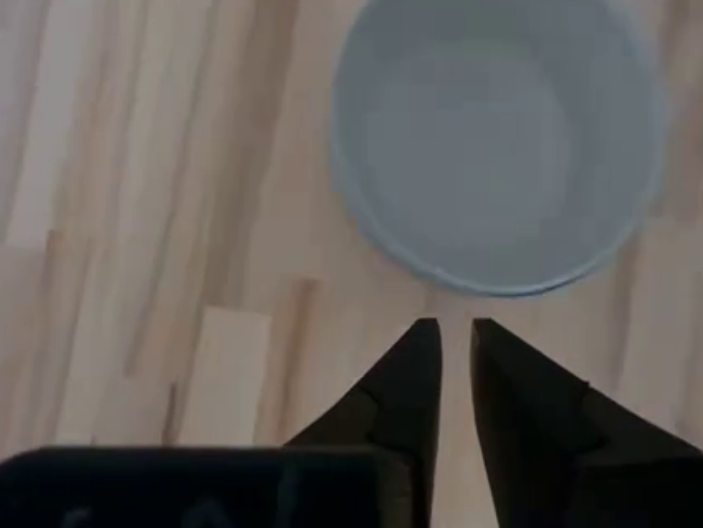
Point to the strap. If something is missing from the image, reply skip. skip
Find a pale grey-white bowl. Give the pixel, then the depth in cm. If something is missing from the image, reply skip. (497,120), 31.0 cm
